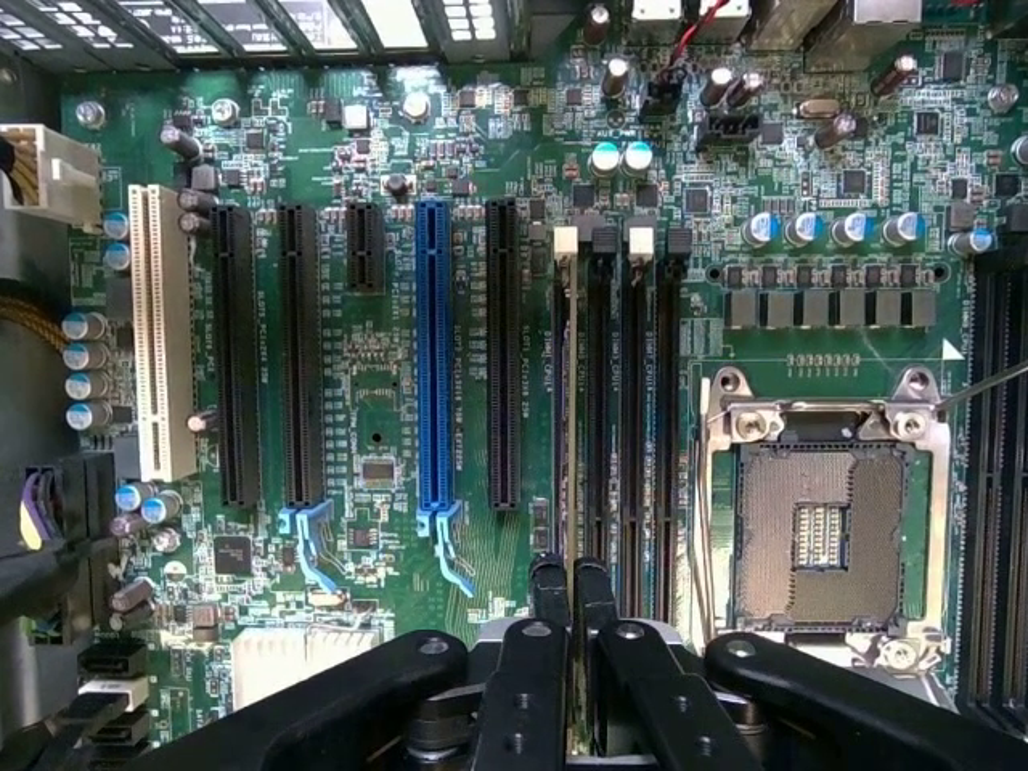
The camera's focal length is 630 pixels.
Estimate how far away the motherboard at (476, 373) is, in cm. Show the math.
Real size ≈ 27.2 cm
Edges: (70, 394), (976, 348)
Apparent size = √((976 − 70)² + (394 − 348)²) = 907 px
Depth = focal length × real size / apparent size = 630 × 27.2 / 907 = 18.9 cm
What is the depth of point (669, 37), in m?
0.179
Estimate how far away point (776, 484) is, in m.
0.189
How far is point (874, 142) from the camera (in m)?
0.184
